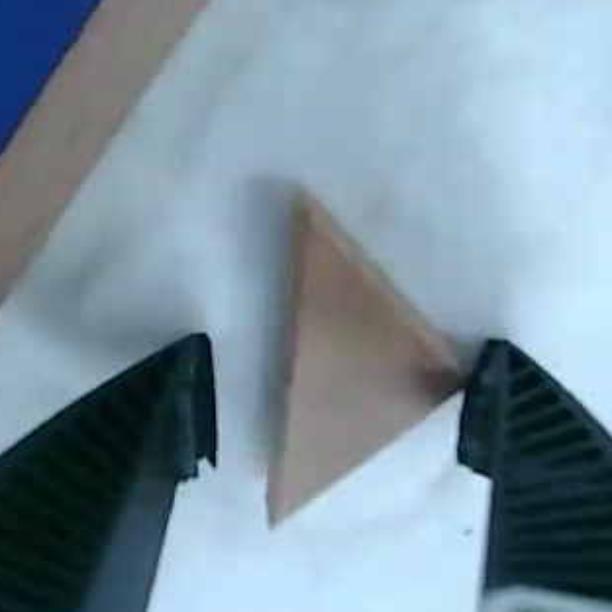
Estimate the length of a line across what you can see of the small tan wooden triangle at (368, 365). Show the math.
True size ≈ 2.3 cm
Edges: (287, 358), (459, 374)
Size in pixels = √((459 − 287)² + (374 − 358)²) = 173 px
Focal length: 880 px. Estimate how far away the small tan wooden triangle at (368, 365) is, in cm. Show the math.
Depth = focal length × true size / size in pixels = 880 × 2.3 / 173 = 11.7 cm
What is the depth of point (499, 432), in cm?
10.0
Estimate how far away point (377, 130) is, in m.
0.106
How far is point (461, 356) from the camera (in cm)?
11.8
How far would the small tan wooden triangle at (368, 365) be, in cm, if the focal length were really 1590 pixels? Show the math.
Depth = focal length × true size / size in pixels = 1590 × 2.3 / 173 = 21.1 cm
